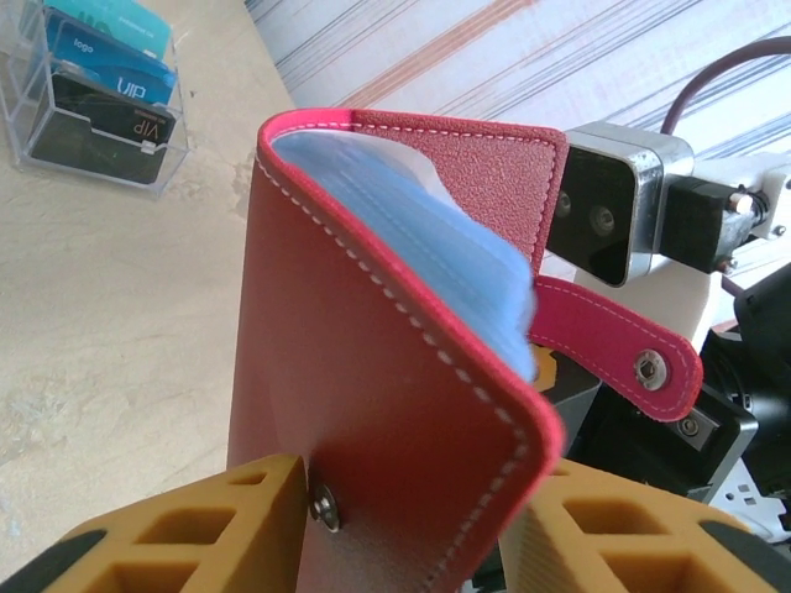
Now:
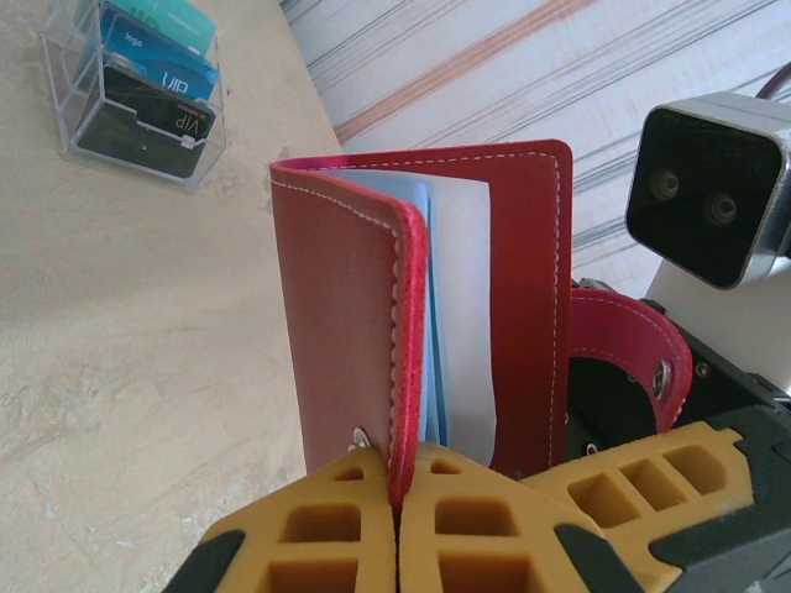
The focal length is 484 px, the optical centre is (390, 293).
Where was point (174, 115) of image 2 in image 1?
[132, 121]
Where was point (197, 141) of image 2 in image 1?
[157, 146]
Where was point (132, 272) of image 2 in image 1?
[96, 282]
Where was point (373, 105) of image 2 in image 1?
[345, 101]
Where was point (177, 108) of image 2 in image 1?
[134, 113]
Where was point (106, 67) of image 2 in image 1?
[55, 75]
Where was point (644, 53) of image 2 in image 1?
[610, 37]
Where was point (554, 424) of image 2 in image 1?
hidden
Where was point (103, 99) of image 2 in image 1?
[53, 108]
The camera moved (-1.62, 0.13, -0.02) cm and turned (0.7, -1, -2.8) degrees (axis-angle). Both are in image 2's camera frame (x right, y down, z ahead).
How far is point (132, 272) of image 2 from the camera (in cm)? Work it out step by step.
In image 1: (96, 282)
Lens distortion: small
Without the rotation = (96, 282) rotated by (-0.7, 1, 2.8) degrees = (108, 274)
Disparity in x = 108 - 132 = -24 px
Pixels from centre = 108 - 390 = -282 px
Depth = (focal length * move right - pixels from centre * move ahead) / disparity = (484 * (-1.62) - (-282) * (-0.02)) / (-24) = (-784.08 - 5.64) / (-24) = -789.72 / (-24) = 32.9 cm
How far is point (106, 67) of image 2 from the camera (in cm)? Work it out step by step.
In image 1: (55, 75)
Lens distortion: small
Without the rotation = (55, 75) rotated by (-0.7, 1, 2.8) degrees = (80, 69)
Disparity in x = 80 - 106 = -26 px
Pixels from centre = 80 - 390 = -310 px
Depth = (focal length * move right - pixels from centre * move ahead) / disparity = (484 * (-1.62) - (-310) * (-0.02)) / (-26) = (-784.08 - 6.2) / (-26) = -790.28 / (-26) = 30.4 cm
